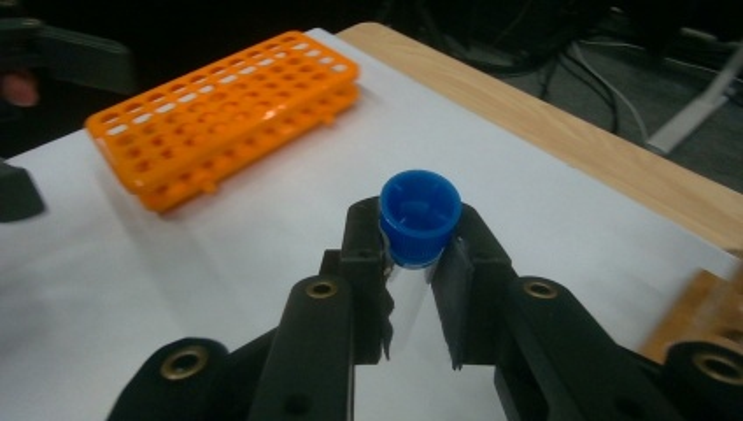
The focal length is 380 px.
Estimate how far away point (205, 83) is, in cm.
38.3
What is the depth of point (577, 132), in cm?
40.8
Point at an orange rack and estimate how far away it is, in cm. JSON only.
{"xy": [228, 113], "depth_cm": 34.8}
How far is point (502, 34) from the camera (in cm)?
139.5
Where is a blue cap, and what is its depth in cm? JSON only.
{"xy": [421, 214], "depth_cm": 8.0}
